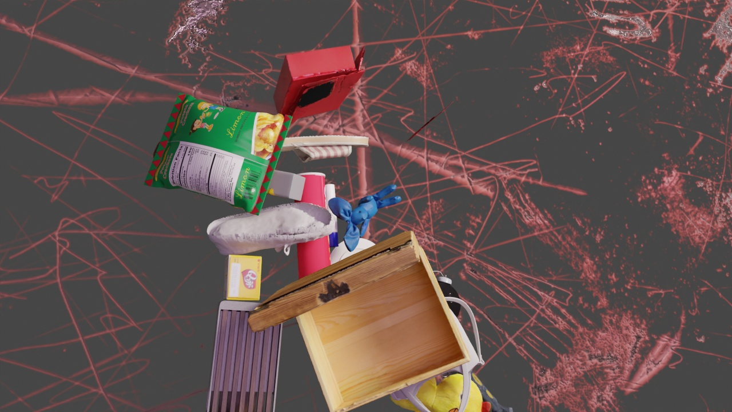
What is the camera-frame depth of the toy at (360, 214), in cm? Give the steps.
Edge pixels: (333, 213), (396, 186)
Actual size across the line of sight: about 14.7 cm
Size in the image = sqrt((396 - 333)^2 + (213 - 186)^2) = 69 px
Focal length: about 520 px
Depth = focal length * actual size / size in the image = 520 * 14.7 / 69 = 110.8 cm
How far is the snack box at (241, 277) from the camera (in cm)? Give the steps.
Edge pixels: (243, 255), (243, 300)
Actual size across the line of sight: about 8.7 cm
Size in the image = 300 - 255 = 45 px
Depth = focal length * actual size / size in the image = 520 * 8.7 / 45 = 100.5 cm
